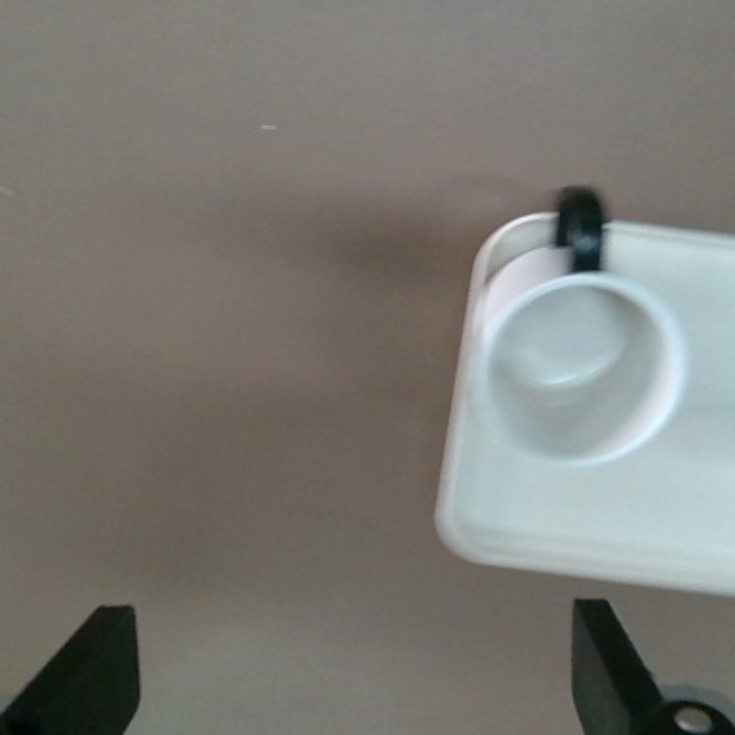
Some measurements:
**How far is the black loop handle in front of your fingers, counting only the gripper's forward direction? Tell me briefly.**
183 millimetres or so.

**The cup, relative to the gripper: left side or right side? Tell me briefly.**
Looks like right.

**The black loop handle right of the gripper? Write 1 for yes and 0 for no.**
1

**by how far is the cup above or below the gripper axis in the wrist cam image
Tell me briefly.**
Roughly 33 millimetres up.

**gripper pushed 200 millimetres where it points... still short of the cup? Write 1 for yes and 0 for no.**
1

**how about the black loop handle, up or down from the tool axis in the gripper cam? Tell me briefly.**
Go up to aim at the black loop handle.

